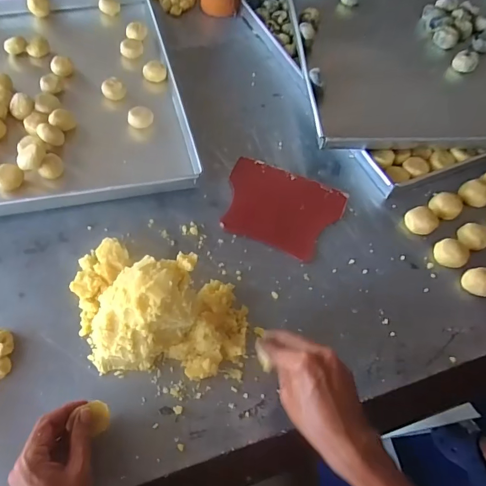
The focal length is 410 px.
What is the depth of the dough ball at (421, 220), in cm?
58.8
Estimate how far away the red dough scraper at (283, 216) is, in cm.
59.8
